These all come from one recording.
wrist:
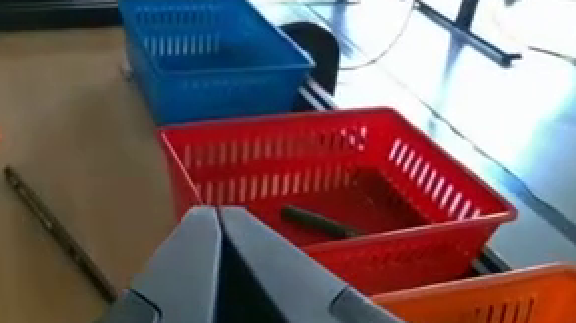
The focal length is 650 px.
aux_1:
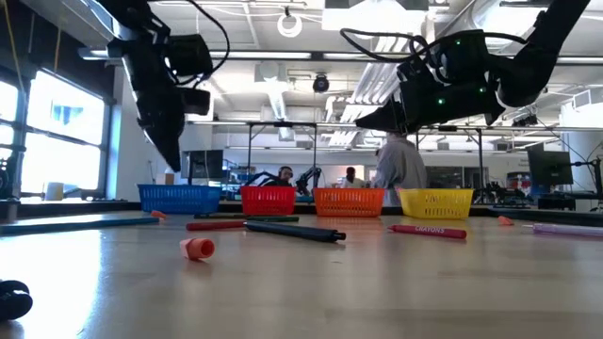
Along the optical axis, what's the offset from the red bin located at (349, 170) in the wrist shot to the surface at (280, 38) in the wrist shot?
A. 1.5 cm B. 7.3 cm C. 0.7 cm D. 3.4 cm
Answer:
B.
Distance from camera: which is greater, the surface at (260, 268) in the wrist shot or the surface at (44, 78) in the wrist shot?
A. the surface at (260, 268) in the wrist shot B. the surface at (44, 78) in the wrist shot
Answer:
B.
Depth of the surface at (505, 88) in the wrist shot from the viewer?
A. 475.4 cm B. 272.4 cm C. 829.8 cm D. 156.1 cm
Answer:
B.
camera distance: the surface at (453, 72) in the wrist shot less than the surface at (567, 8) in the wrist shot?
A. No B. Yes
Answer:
B.
